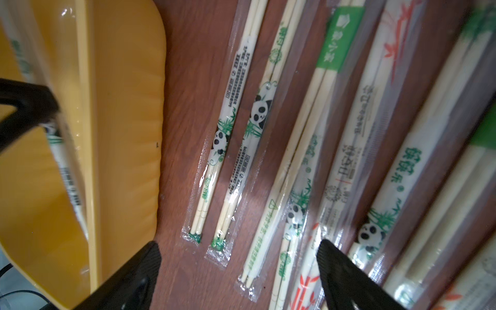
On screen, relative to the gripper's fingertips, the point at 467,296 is lower.
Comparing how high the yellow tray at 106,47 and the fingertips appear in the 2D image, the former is higher.
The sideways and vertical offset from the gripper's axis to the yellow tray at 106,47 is 0.069 meters to the left and 0.093 meters up.
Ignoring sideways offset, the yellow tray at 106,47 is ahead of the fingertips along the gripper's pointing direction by 0.037 meters.
